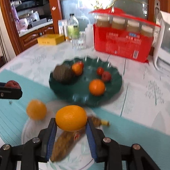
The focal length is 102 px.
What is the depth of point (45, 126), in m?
0.244
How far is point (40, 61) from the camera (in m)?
0.472
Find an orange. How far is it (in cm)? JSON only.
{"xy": [36, 109], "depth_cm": 22.9}
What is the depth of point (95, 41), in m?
0.451
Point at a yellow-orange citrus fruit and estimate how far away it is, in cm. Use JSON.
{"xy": [71, 118], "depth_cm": 10.4}
